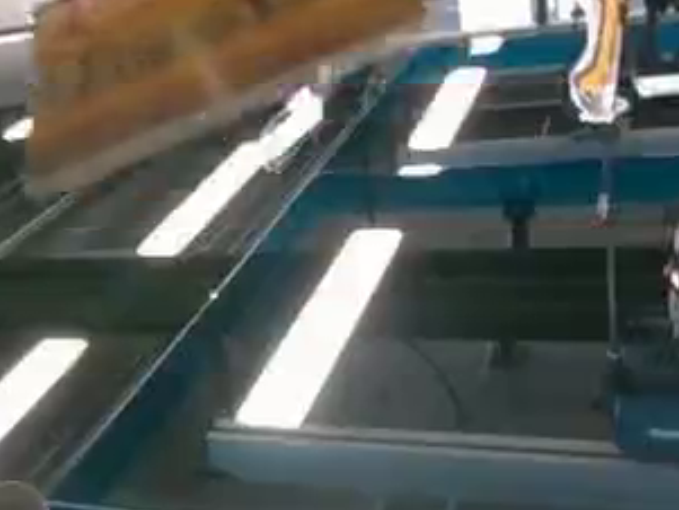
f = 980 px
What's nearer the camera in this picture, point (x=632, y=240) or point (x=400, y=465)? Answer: Point (x=400, y=465).
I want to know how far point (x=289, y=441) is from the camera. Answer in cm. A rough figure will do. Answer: 264 centimetres.
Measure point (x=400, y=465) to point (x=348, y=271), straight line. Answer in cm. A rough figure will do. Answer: 119 centimetres.
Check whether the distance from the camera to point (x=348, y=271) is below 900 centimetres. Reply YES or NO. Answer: YES.
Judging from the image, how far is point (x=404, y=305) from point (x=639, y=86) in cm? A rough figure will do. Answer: 186 centimetres.
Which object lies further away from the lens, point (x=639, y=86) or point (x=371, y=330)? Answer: Point (x=371, y=330).
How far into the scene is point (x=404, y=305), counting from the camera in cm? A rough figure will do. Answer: 376 centimetres.
